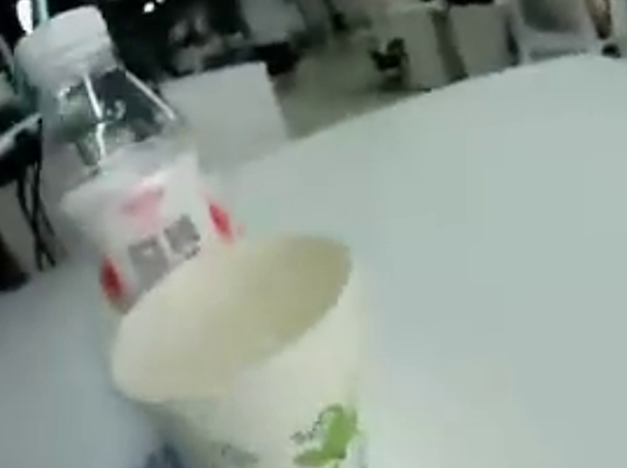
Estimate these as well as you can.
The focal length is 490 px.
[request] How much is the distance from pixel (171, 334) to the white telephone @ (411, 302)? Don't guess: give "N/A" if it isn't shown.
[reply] N/A
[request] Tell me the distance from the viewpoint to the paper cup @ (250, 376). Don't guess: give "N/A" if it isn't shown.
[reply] About 4.1 inches
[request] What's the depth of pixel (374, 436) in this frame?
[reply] About 6.9 inches
